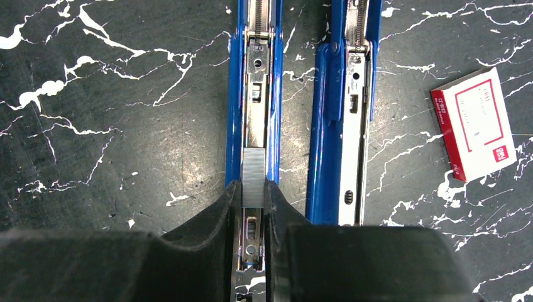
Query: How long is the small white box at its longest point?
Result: 7.0 cm
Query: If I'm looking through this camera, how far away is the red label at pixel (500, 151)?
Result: 18.6 cm
